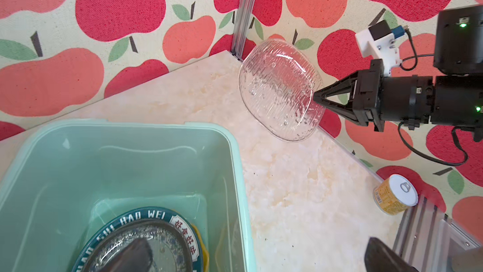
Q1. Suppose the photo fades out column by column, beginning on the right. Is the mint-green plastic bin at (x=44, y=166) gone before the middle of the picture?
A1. no

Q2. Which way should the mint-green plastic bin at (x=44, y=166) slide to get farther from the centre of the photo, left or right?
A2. left

